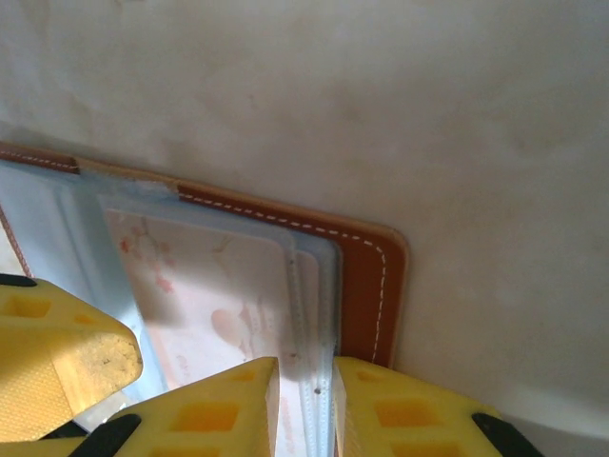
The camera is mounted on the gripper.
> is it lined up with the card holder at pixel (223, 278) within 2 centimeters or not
No
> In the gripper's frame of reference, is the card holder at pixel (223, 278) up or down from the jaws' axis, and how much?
Shift 22 millimeters up.
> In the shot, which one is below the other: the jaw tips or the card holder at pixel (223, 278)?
In the shot, the jaw tips are below the card holder at pixel (223, 278).
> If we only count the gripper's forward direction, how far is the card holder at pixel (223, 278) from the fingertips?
Estimated 10 millimeters.
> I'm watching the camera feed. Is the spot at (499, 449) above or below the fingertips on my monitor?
In the picture, the spot at (499, 449) is below the fingertips.
